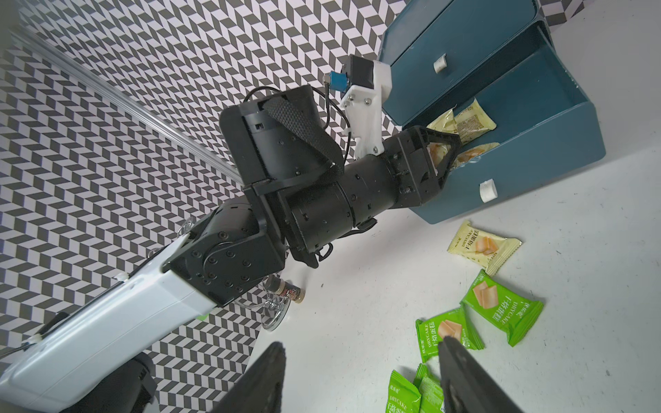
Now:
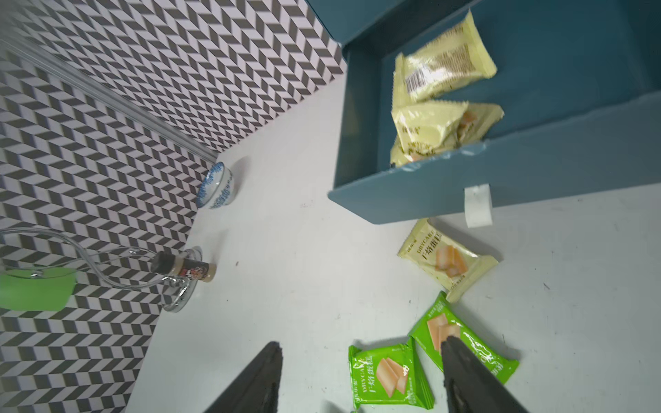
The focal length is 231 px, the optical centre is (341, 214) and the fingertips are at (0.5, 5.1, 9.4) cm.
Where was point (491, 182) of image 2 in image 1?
[495, 177]
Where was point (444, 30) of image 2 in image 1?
[461, 110]
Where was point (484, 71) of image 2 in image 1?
[489, 126]
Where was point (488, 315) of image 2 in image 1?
[518, 278]
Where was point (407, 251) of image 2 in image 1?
[454, 247]
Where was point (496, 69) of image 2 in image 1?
[496, 124]
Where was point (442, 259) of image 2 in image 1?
[480, 246]
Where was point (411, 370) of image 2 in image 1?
[464, 324]
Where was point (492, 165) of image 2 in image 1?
[492, 167]
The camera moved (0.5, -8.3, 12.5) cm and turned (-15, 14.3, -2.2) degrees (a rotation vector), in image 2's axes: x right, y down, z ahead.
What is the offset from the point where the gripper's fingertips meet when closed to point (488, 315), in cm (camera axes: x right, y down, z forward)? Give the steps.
Match in image 1: (518, 278)
Lens distortion: small
Without the rotation = (518, 278) rotated by (15, -14.3, 2.2) degrees = (434, 216)
Shift in y = 216 - 315 = -99 px
Pixels from centre = 216 - 214 = 2 px
Depth = (focal length · move down - pixels from centre · move ahead) / shift = (231 · (-8.3) - 2 · 12.5) / (-99) = (-1917.3 - 25) / (-99) = -1942.3 / (-99) = 19.6 cm
Right of the camera ≈ 12.4 cm
Down from the camera ≈ 8.0 cm
Offset = (right, down, depth) - fingertips = (12.4, 8.0, 19.6) - (0.5, 5.1, 9.4) = (11.9, 2.9, 10.2) cm
Would closing now pinch that exact spot? no
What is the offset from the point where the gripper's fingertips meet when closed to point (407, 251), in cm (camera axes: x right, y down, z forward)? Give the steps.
Match in image 1: (454, 247)
Lens distortion: small
Without the rotation = (454, 247) rotated by (15, -14.3, 2.2) degrees = (388, 189)
Shift in y = 189 - 251 = -62 px
Pixels from centre = 189 - 214 = -25 px
Depth = (focal length · move down - pixels from centre · move ahead) / shift = (231 · (-8.3) - (-25) · 12.5) / (-62) = (-1917.3 - (-312.5)) / (-62) = -1604.8 / (-62) = 25.9 cm
Right of the camera ≈ 7.3 cm
Down from the camera ≈ 3.9 cm
Offset = (right, down, depth) - fingertips = (7.3, 3.9, 25.9) - (0.5, 5.1, 9.4) = (6.8, -1.2, 16.5) cm
Would closing now pinch that exact spot? no
